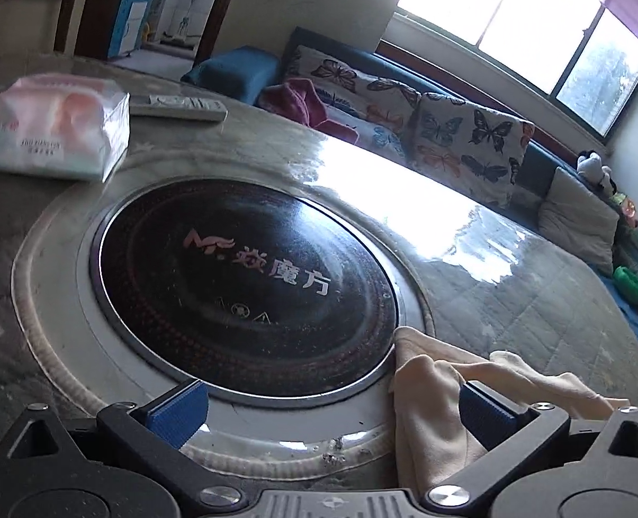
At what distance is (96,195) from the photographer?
10.45 inches

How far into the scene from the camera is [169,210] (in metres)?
0.289

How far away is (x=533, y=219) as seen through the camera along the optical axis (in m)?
1.939

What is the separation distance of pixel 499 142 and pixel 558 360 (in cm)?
168.0

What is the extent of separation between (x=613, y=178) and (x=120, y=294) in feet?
10.735

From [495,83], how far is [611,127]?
1.171 m

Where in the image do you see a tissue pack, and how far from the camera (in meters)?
(57, 133), 0.232 meters

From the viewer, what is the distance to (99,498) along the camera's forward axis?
0.160 feet

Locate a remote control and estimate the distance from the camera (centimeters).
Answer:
[179, 107], 41.1 centimeters

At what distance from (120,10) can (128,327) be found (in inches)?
116.31

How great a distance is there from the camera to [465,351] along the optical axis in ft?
0.879

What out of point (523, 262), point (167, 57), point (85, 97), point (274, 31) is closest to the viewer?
point (85, 97)

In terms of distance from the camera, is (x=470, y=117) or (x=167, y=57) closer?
(x=470, y=117)

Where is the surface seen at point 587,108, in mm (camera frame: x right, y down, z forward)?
(2079, -1241, 2404)

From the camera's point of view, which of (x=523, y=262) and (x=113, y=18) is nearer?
(x=523, y=262)

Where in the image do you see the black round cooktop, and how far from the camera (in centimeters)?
(248, 281), 26.3 centimeters

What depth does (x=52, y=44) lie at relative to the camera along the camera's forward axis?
1.607m

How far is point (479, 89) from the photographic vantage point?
2337 mm

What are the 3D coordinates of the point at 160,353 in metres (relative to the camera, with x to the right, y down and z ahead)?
(-0.084, 0.049, 0.192)

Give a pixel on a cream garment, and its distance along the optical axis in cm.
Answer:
[439, 392], 20.5 cm

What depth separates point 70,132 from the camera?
0.236 m
